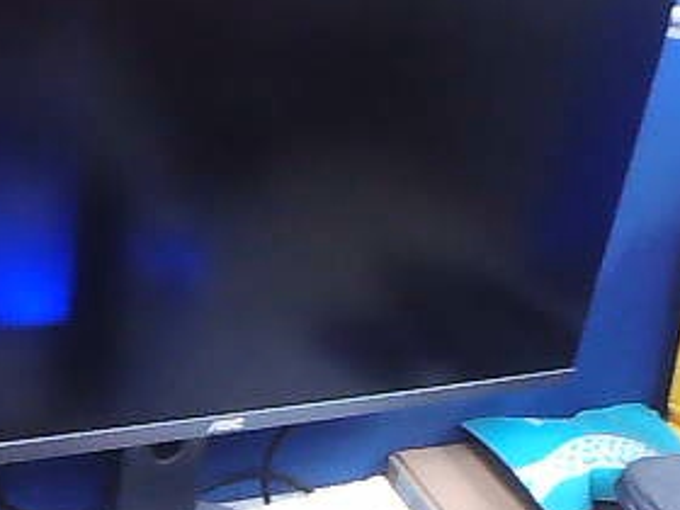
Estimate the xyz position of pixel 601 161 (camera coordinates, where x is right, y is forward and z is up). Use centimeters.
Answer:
(19.5, 81.3, 7.0)

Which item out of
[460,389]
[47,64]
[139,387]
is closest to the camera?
[47,64]

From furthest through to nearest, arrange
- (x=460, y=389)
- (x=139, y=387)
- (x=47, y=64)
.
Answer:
(x=460, y=389) → (x=139, y=387) → (x=47, y=64)

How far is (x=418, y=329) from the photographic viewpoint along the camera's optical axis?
804 millimetres

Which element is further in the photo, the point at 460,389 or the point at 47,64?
the point at 460,389

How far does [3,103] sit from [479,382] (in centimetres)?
41.9

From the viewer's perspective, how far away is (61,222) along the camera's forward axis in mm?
650

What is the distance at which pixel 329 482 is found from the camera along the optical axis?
1.01 m

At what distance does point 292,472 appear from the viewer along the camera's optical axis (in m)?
0.99

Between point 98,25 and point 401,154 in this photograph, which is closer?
point 98,25

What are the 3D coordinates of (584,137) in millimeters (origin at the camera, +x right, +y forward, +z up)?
(178, 795, 86)

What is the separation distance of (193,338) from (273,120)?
153 millimetres

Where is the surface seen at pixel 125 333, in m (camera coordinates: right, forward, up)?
(-0.132, 0.700, -0.049)

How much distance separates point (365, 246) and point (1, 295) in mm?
233

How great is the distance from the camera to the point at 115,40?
0.62m

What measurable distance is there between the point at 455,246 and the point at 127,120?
258 millimetres

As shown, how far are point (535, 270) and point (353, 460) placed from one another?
0.29 metres

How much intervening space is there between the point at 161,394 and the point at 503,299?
26.5 centimetres

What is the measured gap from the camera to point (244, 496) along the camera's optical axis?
94.5 centimetres

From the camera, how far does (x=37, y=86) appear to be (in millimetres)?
610

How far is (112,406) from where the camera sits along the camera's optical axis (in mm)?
719

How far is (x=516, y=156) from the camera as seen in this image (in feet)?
2.54

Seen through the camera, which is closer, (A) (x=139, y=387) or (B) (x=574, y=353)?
(A) (x=139, y=387)
